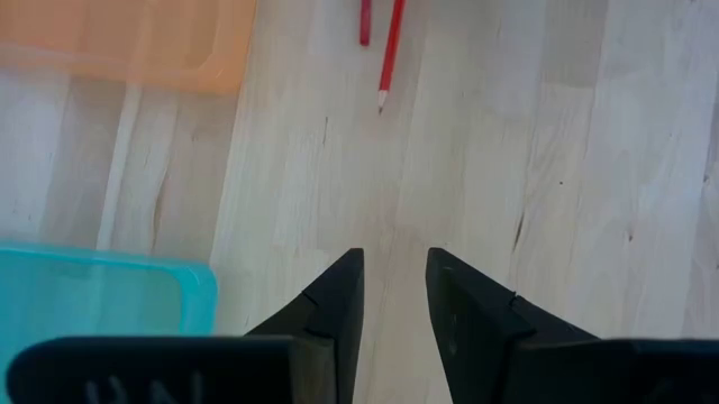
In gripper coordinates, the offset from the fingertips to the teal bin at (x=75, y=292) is 24.3 centimetres to the left, 11.0 centimetres down and 15.2 centimetres forward.
